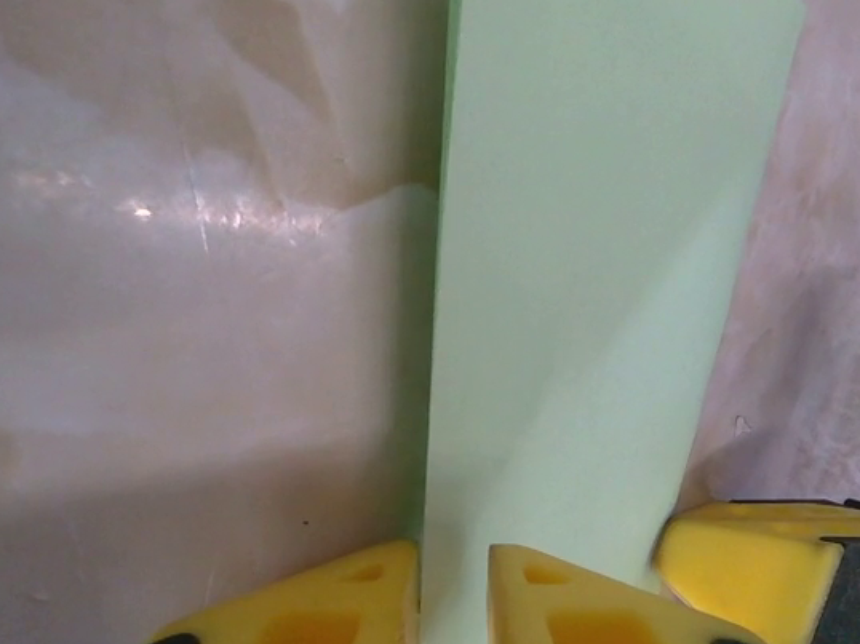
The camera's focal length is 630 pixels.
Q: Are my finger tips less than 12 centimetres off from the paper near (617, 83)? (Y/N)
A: Y
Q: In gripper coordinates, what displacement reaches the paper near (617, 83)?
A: right by 2.5 centimetres, up by 6.6 centimetres, forward by 3.5 centimetres
